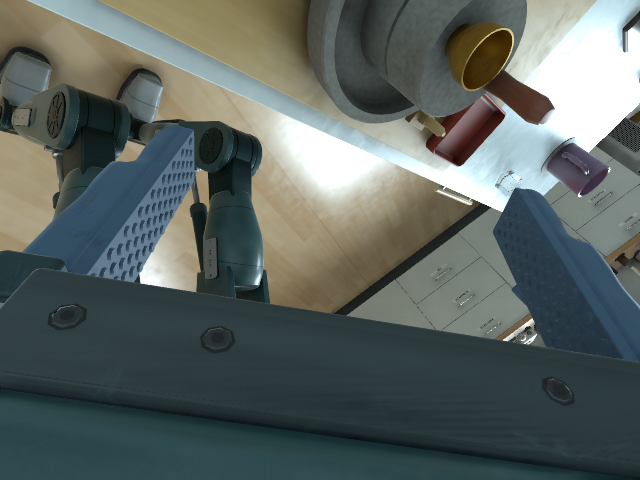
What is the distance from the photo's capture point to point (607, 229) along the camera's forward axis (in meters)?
2.566

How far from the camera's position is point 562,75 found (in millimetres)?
752

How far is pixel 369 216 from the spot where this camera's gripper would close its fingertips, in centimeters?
216.2

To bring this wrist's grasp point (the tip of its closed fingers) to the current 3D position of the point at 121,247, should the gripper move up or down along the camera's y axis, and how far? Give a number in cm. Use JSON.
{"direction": "down", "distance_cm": 2.2}

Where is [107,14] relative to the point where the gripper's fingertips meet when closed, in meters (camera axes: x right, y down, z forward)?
(-0.175, -0.153, 0.176)

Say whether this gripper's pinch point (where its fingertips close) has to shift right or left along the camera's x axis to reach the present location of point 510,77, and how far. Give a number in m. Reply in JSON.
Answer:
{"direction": "right", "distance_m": 0.166}

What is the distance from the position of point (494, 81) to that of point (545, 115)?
5.9 cm

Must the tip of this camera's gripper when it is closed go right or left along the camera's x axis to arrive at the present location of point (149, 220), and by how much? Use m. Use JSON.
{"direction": "left", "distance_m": 0.056}

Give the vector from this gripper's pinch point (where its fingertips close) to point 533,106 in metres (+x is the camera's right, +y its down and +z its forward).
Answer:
(0.177, -0.098, 0.225)

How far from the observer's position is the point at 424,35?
1.144ft

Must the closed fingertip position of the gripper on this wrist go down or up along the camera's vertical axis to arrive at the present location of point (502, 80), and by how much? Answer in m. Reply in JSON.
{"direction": "up", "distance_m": 0.129}

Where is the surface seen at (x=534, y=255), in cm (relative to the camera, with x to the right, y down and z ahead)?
(6.5, 0.5, 12.9)

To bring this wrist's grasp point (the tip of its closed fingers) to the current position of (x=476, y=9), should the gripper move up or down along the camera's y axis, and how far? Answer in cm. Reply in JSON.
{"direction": "up", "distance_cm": 16.5}

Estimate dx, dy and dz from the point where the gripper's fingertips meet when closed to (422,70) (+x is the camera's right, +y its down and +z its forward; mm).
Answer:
(75, -124, 210)

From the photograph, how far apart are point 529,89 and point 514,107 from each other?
0.019 meters

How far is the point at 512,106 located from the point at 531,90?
0.78 inches

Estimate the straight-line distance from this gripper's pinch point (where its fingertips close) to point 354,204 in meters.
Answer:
1.995

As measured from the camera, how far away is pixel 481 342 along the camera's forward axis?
68mm

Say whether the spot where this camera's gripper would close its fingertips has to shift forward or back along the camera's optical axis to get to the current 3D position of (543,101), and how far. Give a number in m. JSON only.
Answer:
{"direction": "forward", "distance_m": 0.223}

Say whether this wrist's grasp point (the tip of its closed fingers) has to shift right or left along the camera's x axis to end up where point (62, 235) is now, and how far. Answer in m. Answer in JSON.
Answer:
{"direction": "left", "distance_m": 0.065}
